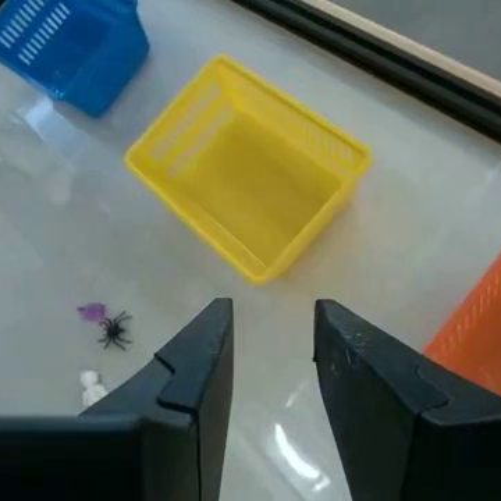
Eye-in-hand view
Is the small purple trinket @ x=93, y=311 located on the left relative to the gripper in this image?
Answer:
Yes
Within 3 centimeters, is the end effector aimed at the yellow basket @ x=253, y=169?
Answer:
Yes
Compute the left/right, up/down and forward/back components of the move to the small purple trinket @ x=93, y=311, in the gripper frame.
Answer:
Left: 13.4 centimeters, down: 12.8 centimeters, forward: 24.3 centimeters
